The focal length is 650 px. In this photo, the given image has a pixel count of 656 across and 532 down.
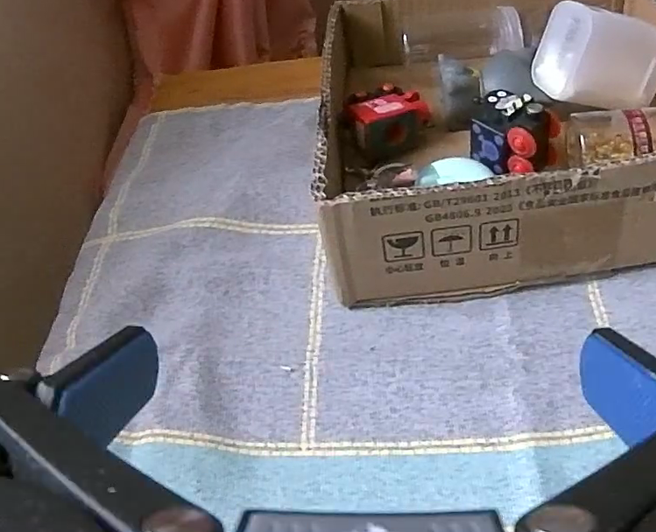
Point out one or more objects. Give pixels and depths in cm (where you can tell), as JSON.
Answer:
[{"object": "open cardboard box", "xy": [552, 240], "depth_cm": 31.4}, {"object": "white plastic container", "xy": [600, 56], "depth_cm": 36.1}, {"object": "grey checked cloth", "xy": [219, 292], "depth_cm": 36.9}, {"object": "clear jar", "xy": [460, 34]}, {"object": "dark cube toy", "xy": [512, 130], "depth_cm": 34.5}, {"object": "red label", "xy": [644, 135], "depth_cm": 32.6}]

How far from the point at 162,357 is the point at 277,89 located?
27.2 cm

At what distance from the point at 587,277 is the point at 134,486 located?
31.1 cm

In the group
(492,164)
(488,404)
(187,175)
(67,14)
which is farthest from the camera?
(67,14)

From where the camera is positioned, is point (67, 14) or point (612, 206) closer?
point (612, 206)

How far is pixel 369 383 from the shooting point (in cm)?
31.7

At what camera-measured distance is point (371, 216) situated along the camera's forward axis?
0.989 feet

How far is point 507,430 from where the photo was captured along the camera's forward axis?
287mm

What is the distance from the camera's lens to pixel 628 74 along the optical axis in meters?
0.37

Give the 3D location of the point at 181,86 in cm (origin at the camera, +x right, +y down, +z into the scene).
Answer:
(-13.1, -15.6, 55.2)

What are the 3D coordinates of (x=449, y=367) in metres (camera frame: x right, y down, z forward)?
(0.059, 0.051, 0.316)

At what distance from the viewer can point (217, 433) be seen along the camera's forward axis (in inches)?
12.03

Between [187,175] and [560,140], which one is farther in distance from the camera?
[187,175]

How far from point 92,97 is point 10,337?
12.27 inches

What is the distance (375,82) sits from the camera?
1.589 feet

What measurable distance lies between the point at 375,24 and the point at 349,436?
320 millimetres

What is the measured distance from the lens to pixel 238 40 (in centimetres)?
75.7

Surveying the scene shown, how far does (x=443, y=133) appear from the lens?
16.39 inches
